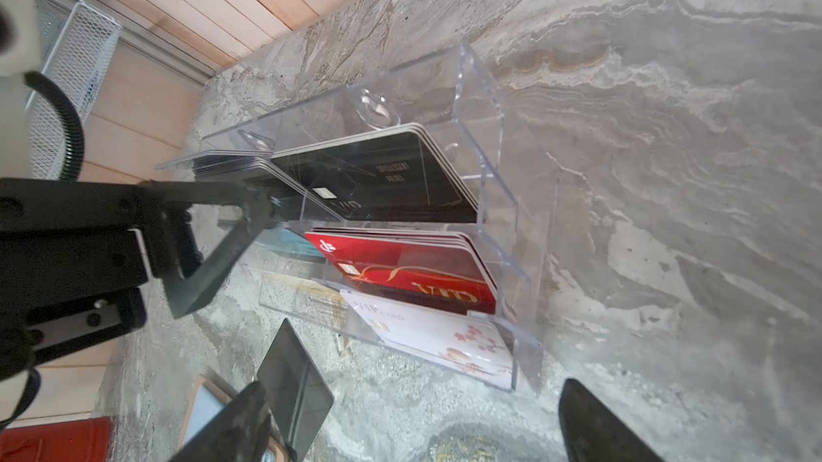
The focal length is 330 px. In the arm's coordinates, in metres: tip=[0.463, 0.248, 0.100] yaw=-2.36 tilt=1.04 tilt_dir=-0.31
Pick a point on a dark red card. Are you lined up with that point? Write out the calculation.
Dark red card: at (400, 259)
Spot straight below the gripper: (514, 384)
Offset right in the image: about -0.015 m
Offset up in the image: about 0.044 m
Image right, in the arm's axes = (cos(yaw), sin(yaw)) = (cos(-2.36), sin(-2.36)) = (-0.710, -0.704)
Image up, in the arm's axes = (-sin(yaw), cos(yaw)) = (0.704, -0.710)
Move = offset right * image right + offset up * image up = -0.015 * (-0.710, -0.704) + 0.044 * (0.704, -0.710) = (0.042, -0.021) m
Goal = tip + move = (0.463, 0.248) + (0.042, -0.021) = (0.505, 0.227) m
Distance to move = sqrt(0.042^2 + (-0.021)^2) = 0.047 m
Lined up (within 0.02 m)? 0.047 >= 0.02, so no
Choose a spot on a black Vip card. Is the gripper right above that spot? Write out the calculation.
Black Vip card: at (376, 179)
Spot straight below the gripper: (514, 384)
Offset right in the image: about -0.016 m
Offset up in the image: about 0.072 m
Image right, in the arm's axes = (cos(yaw), sin(yaw)) = (cos(-2.36), sin(-2.36)) = (-0.710, -0.704)
Image up, in the arm's axes = (-sin(yaw), cos(yaw)) = (0.704, -0.710)
Move = offset right * image right + offset up * image up = -0.016 * (-0.710, -0.704) + 0.072 * (0.704, -0.710) = (0.062, -0.040) m
Goal = tip + move = (0.463, 0.248) + (0.062, -0.040) = (0.525, 0.208) m
Distance to move = sqrt(0.062^2 + (-0.040)^2) = 0.074 m
Lined up (within 0.02 m)? 0.074 >= 0.02, so no
